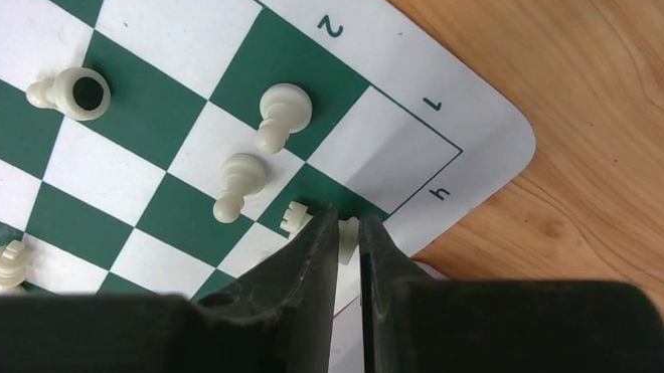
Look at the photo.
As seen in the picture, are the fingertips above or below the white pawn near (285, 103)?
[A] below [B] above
A

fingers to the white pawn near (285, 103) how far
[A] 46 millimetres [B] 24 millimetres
A

